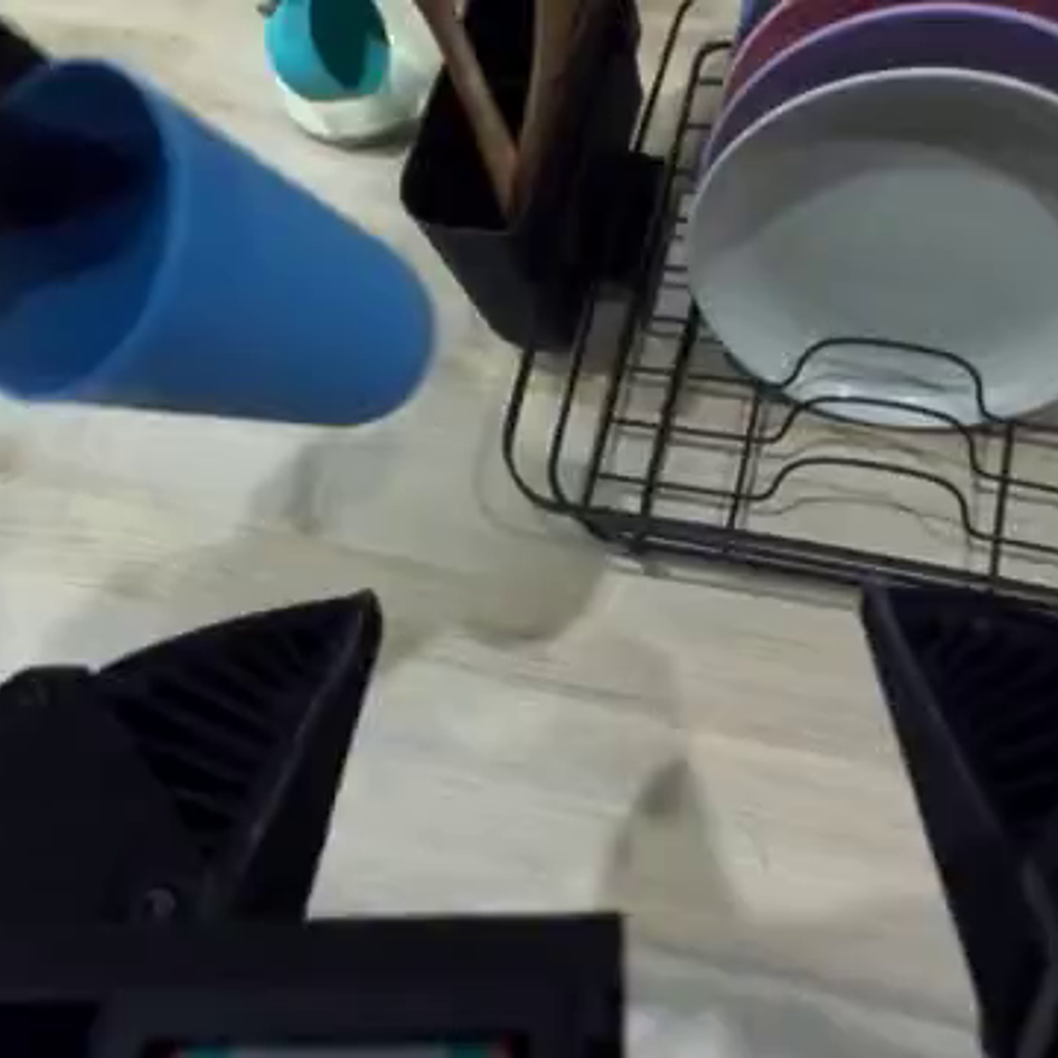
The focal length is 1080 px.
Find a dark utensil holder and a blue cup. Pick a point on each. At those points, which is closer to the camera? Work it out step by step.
Dark utensil holder: at (524, 260), depth ≈ 40.9 cm
Blue cup: at (198, 298), depth ≈ 22.0 cm
Comparison: 22.0 < 40.9
Closer to the camera: blue cup
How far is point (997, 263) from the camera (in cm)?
41.5
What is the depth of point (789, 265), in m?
0.44
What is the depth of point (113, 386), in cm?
22.4
